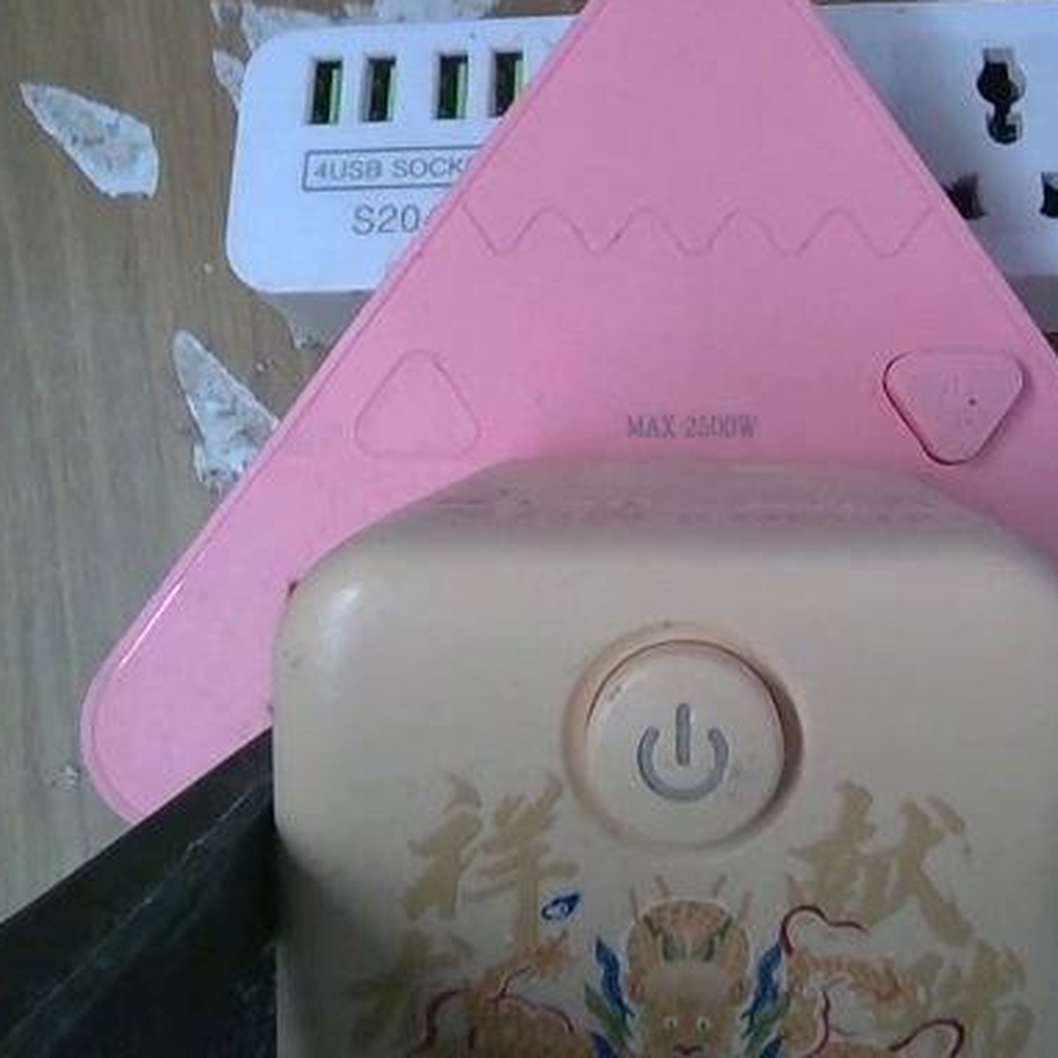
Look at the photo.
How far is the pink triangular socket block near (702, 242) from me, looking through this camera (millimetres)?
132 millimetres
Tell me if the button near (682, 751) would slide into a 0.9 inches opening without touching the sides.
yes
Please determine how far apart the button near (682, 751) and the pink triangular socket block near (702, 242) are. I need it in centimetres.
7.5 centimetres
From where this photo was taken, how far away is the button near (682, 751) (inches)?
2.7 inches
